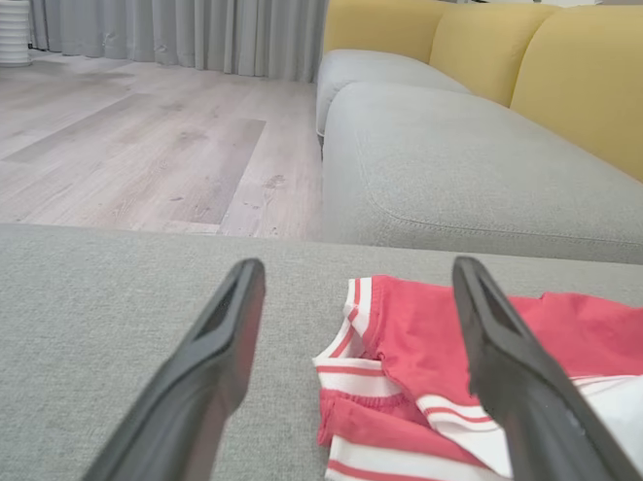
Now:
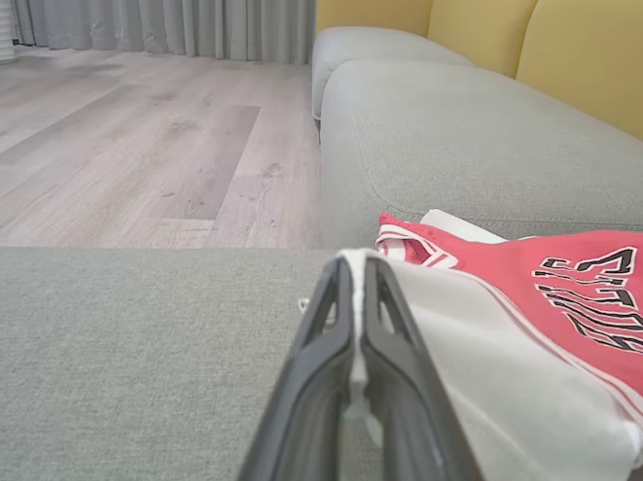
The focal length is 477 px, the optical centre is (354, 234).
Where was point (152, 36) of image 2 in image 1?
[163, 48]
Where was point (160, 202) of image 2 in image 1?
[169, 205]
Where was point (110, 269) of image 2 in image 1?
[154, 245]
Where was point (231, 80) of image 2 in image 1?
[238, 94]
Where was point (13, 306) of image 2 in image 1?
[80, 267]
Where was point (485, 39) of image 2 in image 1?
[483, 68]
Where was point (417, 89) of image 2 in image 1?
[416, 112]
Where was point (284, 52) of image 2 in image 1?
[290, 71]
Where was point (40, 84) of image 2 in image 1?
[54, 88]
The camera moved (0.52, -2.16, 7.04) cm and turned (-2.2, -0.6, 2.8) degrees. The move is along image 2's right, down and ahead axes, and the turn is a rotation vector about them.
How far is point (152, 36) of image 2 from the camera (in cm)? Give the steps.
Same point in image 1: (163, 48)
Lens distortion: small
With the camera's turn undone = (163, 48) rotated by (2.2, 0.6, -2.8) degrees = (156, 37)
Disparity in x = 156 - 152 = 4 px, too small to triangulate
Depth: about 327.2 cm
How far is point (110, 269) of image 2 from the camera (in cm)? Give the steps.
Same point in image 1: (154, 245)
Lens distortion: small
With the camera's turn undone = (154, 245) rotated by (2.2, 0.6, -2.8) degrees = (160, 236)
Disparity in x = 160 - 110 = 50 px
Pixels from centre = 160 - 354 = -194 px
Depth = (focal length * move right - pixels from centre * move ahead) / disparity = (477 * 0.52 - (-194) * 7.04) / 50 = (248.04 - (-1365.76)) / 50 = 1613.8 / 50 = 32.3 cm
